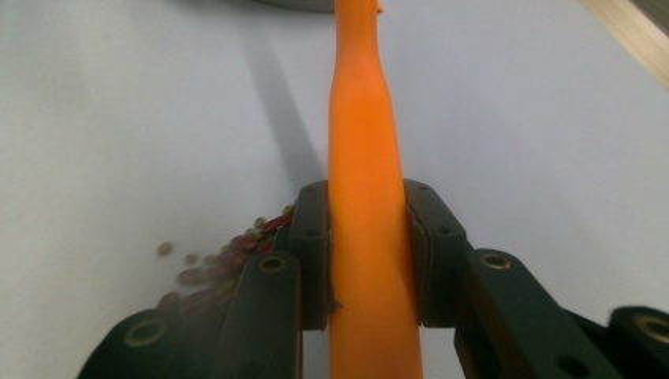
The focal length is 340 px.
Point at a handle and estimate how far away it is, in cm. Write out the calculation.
Location: (363, 119)
Edges: (328, 189), (403, 189)
Size in the image = 403 - 328 = 75 px
Physical size ≈ 2.0 cm
Depth = focal length * physical size / size in the image = 340 * 2.0 / 75 = 9.1 cm
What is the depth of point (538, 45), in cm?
25.2
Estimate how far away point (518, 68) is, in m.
0.236
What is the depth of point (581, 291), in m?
0.162
